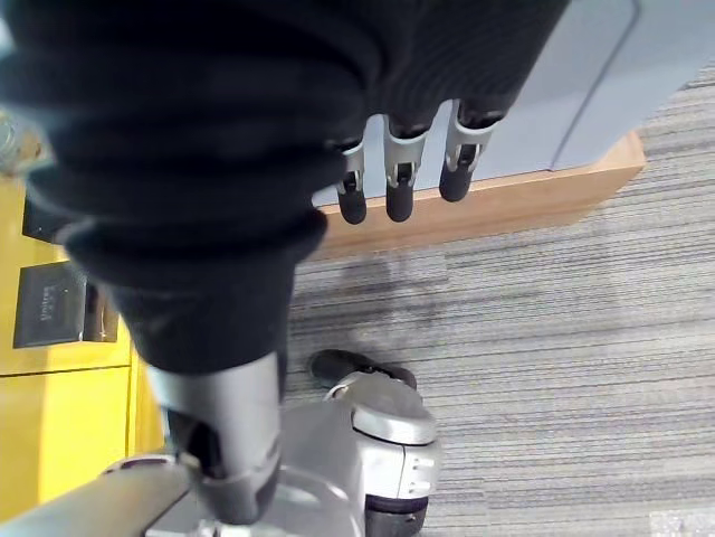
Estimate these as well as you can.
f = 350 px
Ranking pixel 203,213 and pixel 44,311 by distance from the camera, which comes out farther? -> pixel 44,311
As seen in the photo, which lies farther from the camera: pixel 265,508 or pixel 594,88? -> pixel 594,88
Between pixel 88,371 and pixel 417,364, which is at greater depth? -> pixel 417,364
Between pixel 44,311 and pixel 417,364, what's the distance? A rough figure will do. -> 0.55 m
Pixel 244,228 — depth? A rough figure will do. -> 0.05 m
